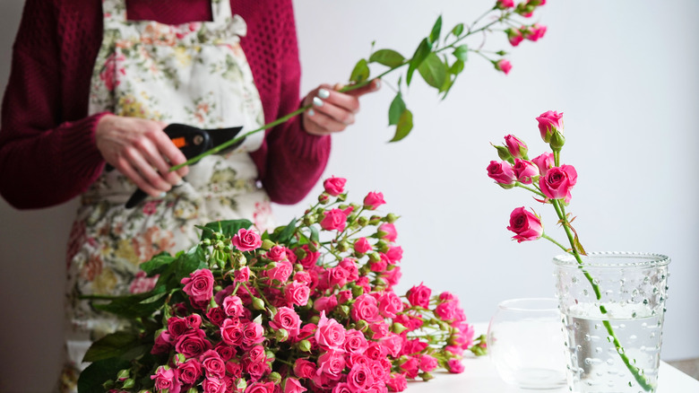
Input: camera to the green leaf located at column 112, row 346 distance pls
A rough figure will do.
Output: approx. 38 inches
